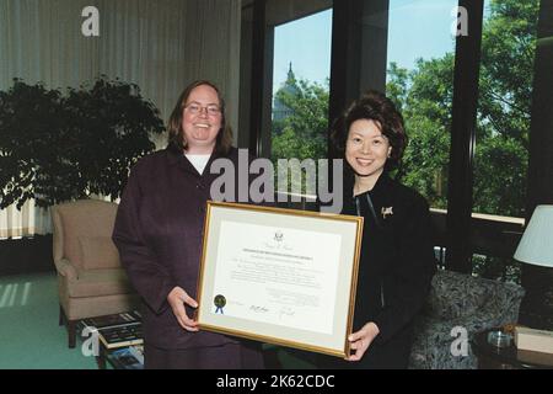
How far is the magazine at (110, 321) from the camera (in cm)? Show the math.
Opposite edges: (81, 325), (140, 315)
Real size ≈ 36.7 cm
Apparent size = √((140 - 81)² + (325 - 315)²) = 60 px
Focal length ≈ 510 px
Depth = focal length · real size / apparent size = 510 · 36.7 / 60 = 311.9 cm
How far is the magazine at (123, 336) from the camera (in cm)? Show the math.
Opposite edges: (99, 339), (143, 333)
Real size ≈ 24.5 cm
Apparent size = √((143 - 99)² + (339 - 333)²) = 44 px
Depth = focal length · real size / apparent size = 510 · 24.5 / 44 = 284.0 cm
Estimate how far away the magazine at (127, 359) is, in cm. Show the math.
Opposite edges: (106, 357), (143, 357)
Real size ≈ 18.5 cm
Apparent size = 143 - 106 = 37 px
Depth = focal length · real size / apparent size = 510 · 18.5 / 37 = 255.0 cm
